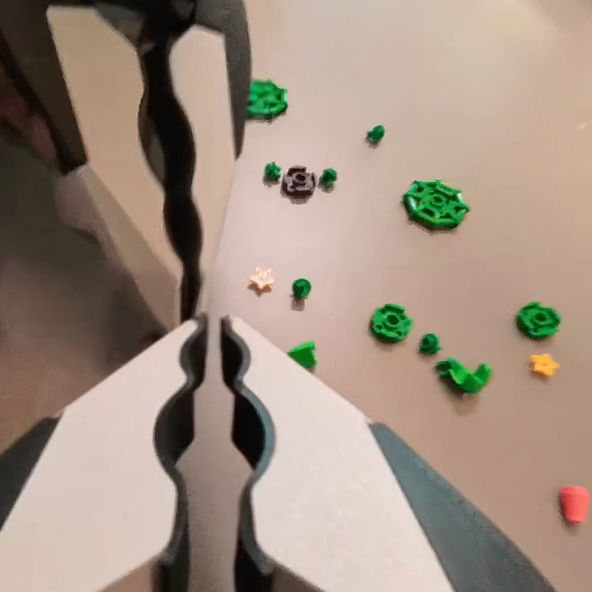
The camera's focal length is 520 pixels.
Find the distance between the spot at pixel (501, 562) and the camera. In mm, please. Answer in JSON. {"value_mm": 71}
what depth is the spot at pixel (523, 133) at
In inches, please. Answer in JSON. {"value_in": 12.2}
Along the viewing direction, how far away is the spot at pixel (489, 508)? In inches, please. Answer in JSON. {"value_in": 7.2}
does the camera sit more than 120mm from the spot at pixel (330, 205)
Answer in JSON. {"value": true}
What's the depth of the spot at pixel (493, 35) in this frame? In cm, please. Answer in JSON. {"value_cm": 36.0}
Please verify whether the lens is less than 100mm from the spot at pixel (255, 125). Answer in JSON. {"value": false}
